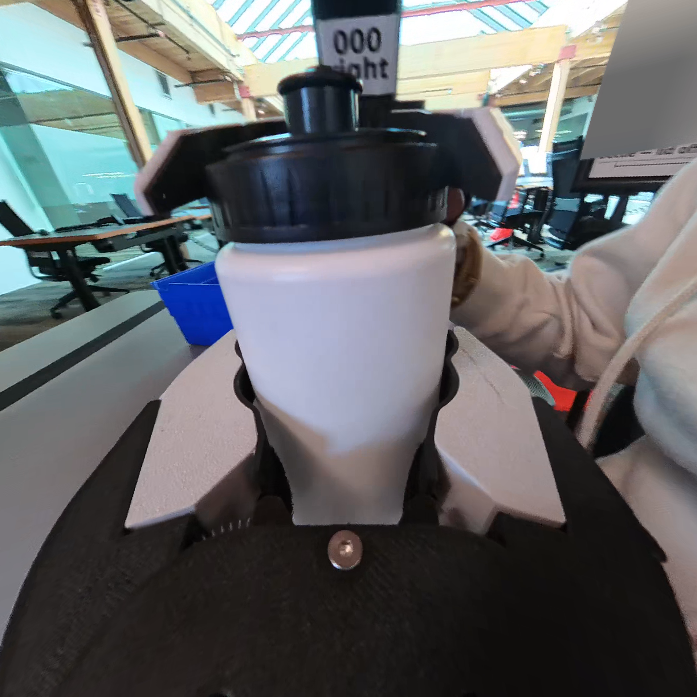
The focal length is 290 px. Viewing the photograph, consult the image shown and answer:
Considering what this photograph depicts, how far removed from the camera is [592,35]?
178.25 inches

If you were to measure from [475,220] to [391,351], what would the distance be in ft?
16.015

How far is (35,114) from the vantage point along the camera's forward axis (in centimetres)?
374.8

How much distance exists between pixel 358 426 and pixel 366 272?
0.142ft

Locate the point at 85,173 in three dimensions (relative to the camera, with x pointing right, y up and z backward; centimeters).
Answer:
(-383.5, 255.2, -427.0)

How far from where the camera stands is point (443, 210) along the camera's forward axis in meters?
0.074

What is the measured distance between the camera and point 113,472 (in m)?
0.066

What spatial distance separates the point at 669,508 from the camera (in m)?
0.165

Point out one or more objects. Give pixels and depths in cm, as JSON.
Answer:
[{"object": "cream sleeve", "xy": [547, 301], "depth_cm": 30.3}]

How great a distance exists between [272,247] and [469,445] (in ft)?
0.217

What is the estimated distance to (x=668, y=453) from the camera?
0.578ft

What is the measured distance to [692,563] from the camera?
0.467ft

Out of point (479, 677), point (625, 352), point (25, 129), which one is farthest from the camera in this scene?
point (25, 129)

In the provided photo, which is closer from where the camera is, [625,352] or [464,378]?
[464,378]

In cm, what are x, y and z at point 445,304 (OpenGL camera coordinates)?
(2.6, 1.2, -7.9)

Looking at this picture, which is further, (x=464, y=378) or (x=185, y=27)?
(x=185, y=27)

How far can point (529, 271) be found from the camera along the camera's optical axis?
0.301 meters

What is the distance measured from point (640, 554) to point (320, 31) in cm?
22.8
